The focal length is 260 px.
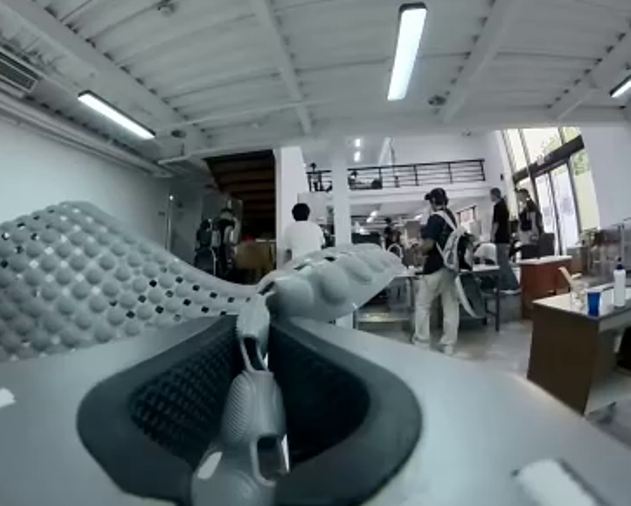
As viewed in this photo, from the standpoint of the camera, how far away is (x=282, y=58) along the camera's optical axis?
182.7cm

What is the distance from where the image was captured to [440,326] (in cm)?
334.7

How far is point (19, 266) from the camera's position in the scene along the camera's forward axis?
208 mm

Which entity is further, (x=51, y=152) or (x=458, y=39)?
(x=51, y=152)

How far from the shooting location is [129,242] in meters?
0.346

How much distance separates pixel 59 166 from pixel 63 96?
1.015 m

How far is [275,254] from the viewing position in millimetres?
3791

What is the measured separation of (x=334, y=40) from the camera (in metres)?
1.852

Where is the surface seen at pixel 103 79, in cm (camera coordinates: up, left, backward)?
(159.6, 200.3, -162.4)

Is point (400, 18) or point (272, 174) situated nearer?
point (400, 18)

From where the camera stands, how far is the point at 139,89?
2.024 meters

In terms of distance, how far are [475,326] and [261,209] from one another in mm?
3908

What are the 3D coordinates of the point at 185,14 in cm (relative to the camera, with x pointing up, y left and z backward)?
(177.9, 92.4, -129.8)

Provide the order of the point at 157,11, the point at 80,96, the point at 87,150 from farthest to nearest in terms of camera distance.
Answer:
the point at 87,150 → the point at 80,96 → the point at 157,11

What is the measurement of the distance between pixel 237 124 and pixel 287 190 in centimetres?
131.2

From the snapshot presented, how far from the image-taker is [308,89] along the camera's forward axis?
8.558 ft

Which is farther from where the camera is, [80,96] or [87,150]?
[87,150]

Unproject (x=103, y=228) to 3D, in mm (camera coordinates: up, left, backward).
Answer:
(22, 321, -325)

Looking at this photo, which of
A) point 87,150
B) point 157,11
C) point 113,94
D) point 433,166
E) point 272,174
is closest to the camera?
point 157,11

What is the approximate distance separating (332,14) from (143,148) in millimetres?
3656

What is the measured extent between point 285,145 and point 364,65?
1.691 m

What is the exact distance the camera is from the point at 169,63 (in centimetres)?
181.2

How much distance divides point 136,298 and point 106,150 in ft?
13.059
